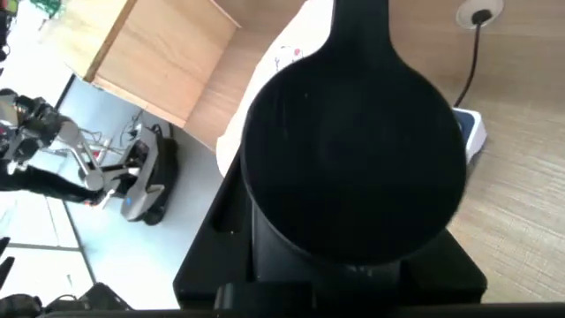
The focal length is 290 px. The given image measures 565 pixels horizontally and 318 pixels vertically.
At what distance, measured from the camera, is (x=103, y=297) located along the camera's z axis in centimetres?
63.4

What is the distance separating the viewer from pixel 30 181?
2.095 m

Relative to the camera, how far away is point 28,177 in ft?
6.863

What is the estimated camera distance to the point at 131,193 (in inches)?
75.27
